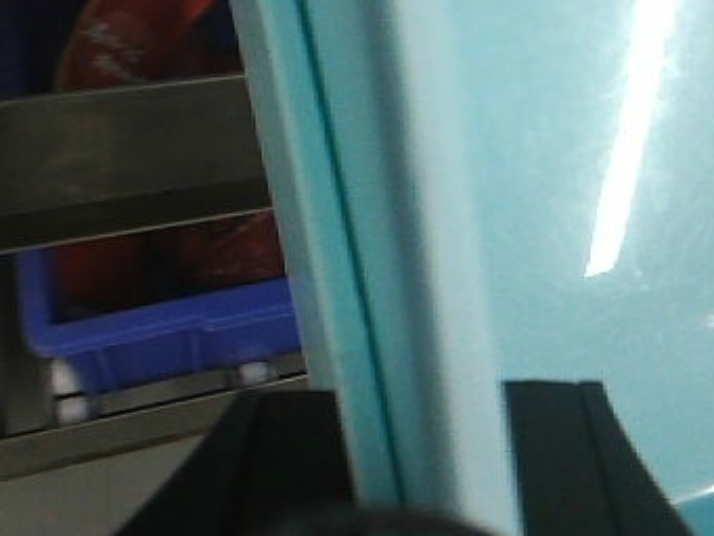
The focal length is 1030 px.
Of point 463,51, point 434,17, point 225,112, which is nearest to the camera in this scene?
point 434,17

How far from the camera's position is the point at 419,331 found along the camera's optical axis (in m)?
0.079

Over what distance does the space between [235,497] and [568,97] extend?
10.0 cm

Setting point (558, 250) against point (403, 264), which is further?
point (558, 250)

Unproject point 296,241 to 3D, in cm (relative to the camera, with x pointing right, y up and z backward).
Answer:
(-0.6, 0.3, -10.1)

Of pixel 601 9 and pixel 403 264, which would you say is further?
pixel 601 9

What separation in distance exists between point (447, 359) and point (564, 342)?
108 millimetres

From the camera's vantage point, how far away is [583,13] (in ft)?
0.537

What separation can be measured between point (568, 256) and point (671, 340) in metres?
0.027

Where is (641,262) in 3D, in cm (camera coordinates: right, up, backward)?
(5.0, 0.1, -17.9)

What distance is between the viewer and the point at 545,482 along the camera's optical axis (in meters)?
0.088

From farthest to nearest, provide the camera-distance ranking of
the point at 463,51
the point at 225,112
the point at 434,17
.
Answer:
the point at 225,112 > the point at 463,51 > the point at 434,17

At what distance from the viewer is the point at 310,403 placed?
0.336ft

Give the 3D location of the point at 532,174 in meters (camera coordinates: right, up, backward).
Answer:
(0.029, 0.015, -0.168)

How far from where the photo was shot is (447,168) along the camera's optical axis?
0.075 m

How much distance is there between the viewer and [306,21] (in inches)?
3.48

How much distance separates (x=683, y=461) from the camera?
0.631ft

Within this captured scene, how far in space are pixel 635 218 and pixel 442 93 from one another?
0.363 ft

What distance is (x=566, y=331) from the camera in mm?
180

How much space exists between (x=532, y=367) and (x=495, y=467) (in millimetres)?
103

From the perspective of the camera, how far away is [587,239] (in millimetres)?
175

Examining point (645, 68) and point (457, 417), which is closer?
point (457, 417)

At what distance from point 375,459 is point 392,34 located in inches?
1.37
